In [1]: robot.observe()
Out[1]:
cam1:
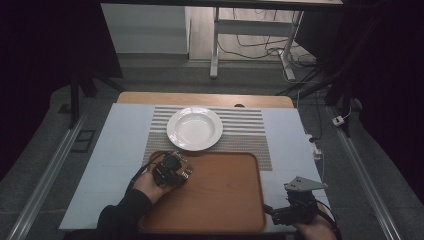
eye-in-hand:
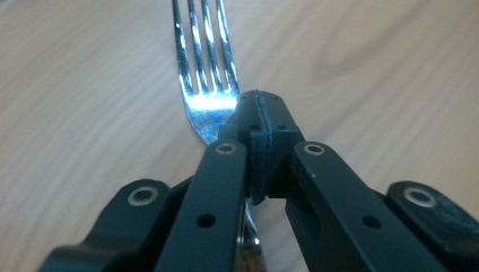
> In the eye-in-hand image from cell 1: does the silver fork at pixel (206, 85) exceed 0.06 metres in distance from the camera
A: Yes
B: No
A: Yes
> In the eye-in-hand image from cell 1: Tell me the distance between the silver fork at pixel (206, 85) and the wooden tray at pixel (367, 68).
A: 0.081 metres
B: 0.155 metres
A: 0.081 metres
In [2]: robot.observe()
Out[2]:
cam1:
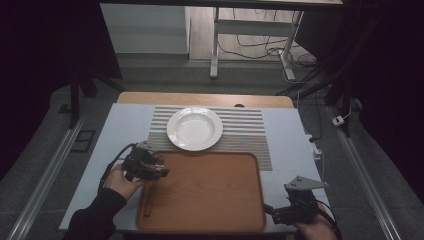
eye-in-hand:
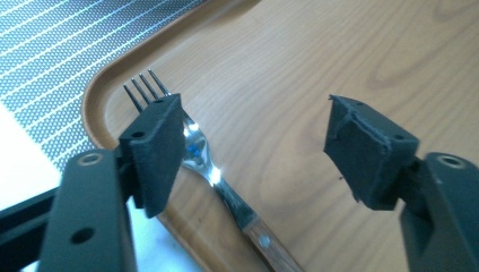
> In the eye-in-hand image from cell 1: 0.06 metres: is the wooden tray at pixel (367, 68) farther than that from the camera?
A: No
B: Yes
B: Yes
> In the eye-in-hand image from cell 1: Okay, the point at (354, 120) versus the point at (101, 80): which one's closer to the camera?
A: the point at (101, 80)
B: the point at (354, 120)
A: the point at (101, 80)
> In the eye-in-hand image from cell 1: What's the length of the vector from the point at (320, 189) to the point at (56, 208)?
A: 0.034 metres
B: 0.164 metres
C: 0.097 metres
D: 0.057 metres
C: 0.097 metres
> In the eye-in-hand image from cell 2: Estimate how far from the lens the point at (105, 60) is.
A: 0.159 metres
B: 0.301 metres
A: 0.159 metres
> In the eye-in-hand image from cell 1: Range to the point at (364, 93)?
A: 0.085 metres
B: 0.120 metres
B: 0.120 metres
